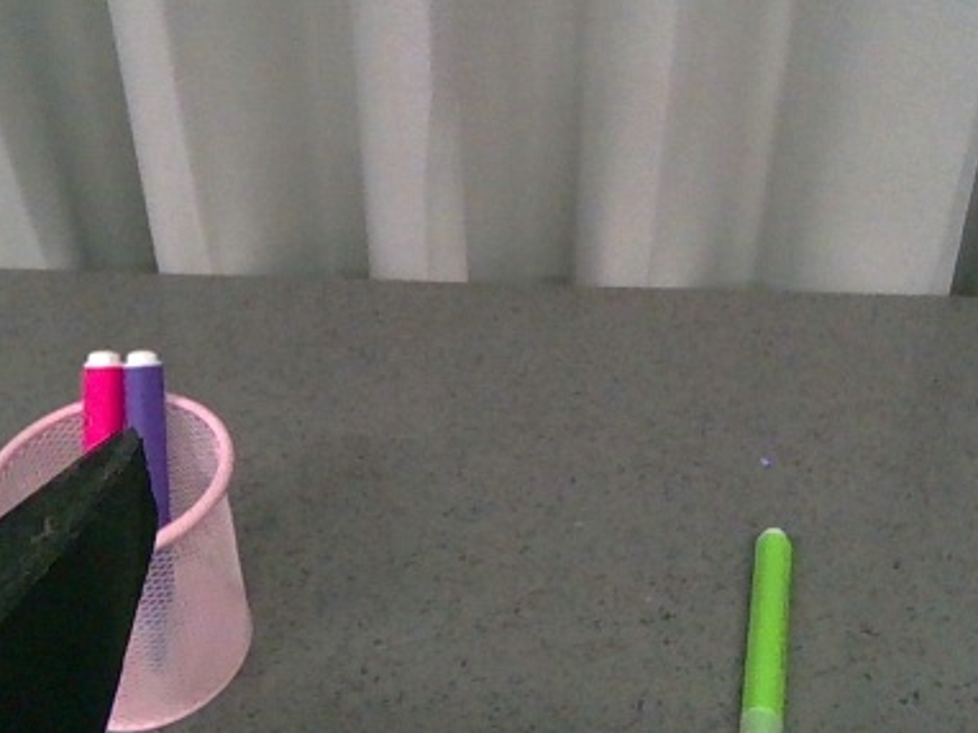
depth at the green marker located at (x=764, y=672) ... 39.1 cm.
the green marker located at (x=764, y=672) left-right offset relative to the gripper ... Right: 10.4 cm.
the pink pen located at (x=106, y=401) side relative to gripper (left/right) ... Left.
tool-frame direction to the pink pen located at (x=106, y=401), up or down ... Down.
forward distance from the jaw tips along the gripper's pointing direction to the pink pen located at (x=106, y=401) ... 22.2 cm.
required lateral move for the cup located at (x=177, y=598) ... Left.
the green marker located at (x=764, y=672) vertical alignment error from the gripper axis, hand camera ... Down: 27.1 cm.
